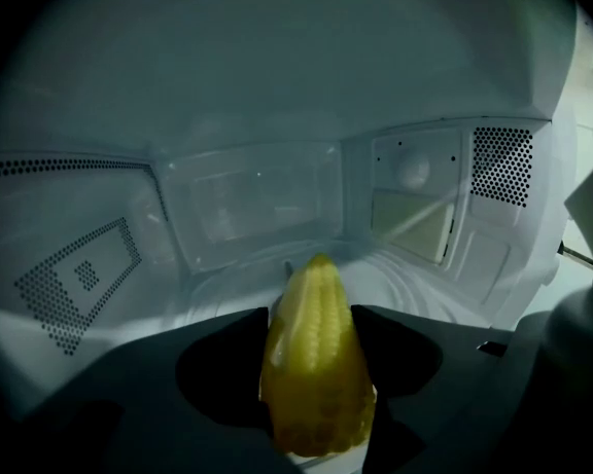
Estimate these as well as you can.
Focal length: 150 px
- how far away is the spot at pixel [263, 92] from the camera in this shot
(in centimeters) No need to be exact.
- From the viewpoint of this photo, the spot at pixel [263, 92] is 11cm away.
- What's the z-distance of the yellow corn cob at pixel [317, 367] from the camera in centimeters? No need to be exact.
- The distance from the camera to the yellow corn cob at pixel [317, 367] is 6cm.
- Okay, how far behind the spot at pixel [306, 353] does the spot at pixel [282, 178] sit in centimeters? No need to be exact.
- Relative to the spot at pixel [306, 353], the spot at pixel [282, 178] is further back by 17cm.
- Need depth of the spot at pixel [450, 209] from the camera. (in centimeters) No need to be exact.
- In camera coordinates, the spot at pixel [450, 209] has a depth of 11cm.
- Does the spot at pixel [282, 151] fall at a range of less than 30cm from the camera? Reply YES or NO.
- YES
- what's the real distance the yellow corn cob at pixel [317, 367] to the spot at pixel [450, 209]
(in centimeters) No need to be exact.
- The actual distance between the yellow corn cob at pixel [317, 367] and the spot at pixel [450, 209] is close to 17cm.
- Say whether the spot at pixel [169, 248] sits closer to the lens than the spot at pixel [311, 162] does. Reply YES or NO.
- YES
